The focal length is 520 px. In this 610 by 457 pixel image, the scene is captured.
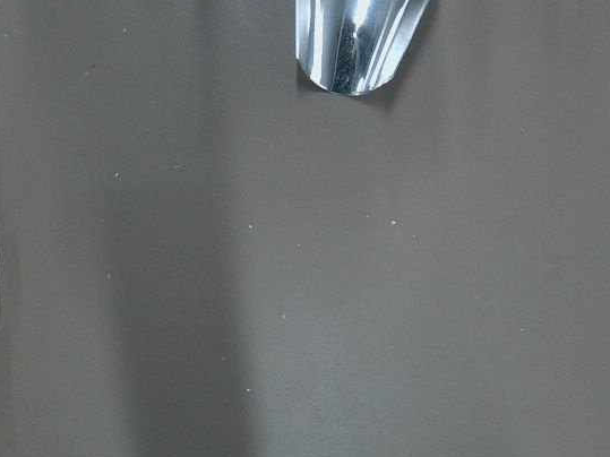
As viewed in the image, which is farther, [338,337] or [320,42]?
[338,337]

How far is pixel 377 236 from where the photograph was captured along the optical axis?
1.239 ft

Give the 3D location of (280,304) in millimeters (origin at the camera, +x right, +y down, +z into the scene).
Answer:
(-18, 55, 380)

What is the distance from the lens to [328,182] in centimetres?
37.6

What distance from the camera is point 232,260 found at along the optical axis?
0.38 metres

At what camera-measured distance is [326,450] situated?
38.6cm

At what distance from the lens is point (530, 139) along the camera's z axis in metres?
0.37

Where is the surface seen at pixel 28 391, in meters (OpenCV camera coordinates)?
(-0.203, 0.120, 0.384)

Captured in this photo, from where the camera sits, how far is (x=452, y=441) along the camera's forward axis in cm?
38.5

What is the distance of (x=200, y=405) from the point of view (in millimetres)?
384

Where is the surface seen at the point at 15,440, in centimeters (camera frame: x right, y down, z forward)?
(-21.4, 15.7, 38.6)

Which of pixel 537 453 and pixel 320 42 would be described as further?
pixel 537 453

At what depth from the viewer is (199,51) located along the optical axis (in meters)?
0.37

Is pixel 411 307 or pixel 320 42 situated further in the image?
pixel 411 307

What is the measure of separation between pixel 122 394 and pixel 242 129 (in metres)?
0.21

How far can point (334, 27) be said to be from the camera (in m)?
0.35

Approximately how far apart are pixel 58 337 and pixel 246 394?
5.64 inches

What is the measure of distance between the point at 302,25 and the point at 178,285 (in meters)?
0.20

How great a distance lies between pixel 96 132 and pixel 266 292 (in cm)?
16.7

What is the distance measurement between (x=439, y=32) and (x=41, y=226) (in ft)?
1.04

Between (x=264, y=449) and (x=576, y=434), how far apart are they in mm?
229
